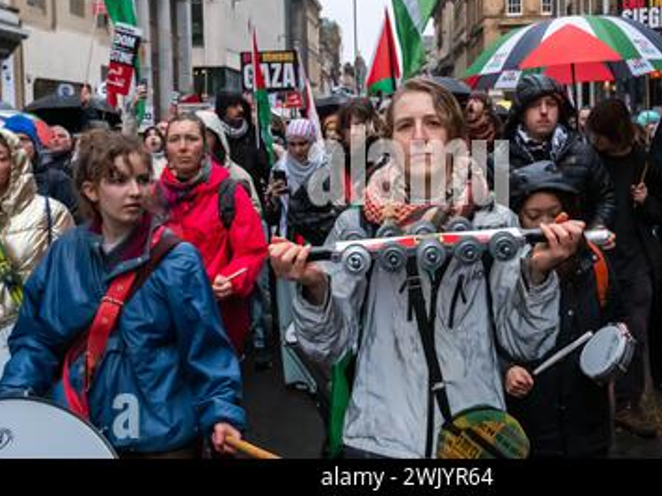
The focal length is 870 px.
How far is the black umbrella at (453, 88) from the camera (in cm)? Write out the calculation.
Opposite edges: (434, 76), (465, 103)
Physical size ~ 28.1 cm
Size in the image = sqrt((465 - 434)**2 + (103 - 76)**2) = 41 px
Distance = focal length * physical size / size in the image = 870 * 28.1 / 41 = 596.3 cm
